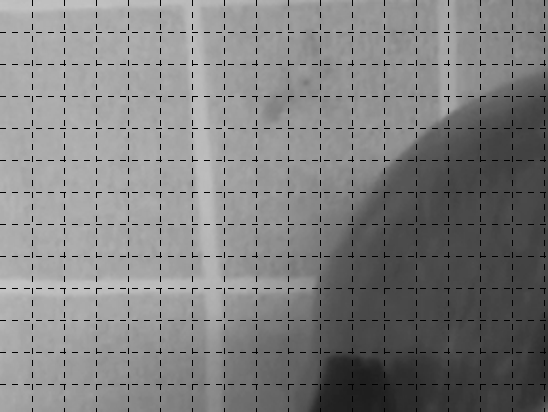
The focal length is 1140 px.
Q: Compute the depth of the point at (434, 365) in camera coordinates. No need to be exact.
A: 0.11 m.
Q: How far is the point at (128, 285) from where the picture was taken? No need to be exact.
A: 0.20 m.
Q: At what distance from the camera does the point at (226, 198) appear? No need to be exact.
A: 0.19 m.
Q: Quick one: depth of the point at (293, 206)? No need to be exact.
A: 0.19 m.
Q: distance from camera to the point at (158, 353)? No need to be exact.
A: 0.20 m.
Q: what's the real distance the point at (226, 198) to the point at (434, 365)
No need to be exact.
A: 0.08 m.
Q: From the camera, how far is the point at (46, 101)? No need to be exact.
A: 0.19 m.
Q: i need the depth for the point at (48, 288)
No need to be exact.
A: 0.20 m.
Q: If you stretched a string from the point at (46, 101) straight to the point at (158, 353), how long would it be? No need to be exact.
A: 0.05 m.
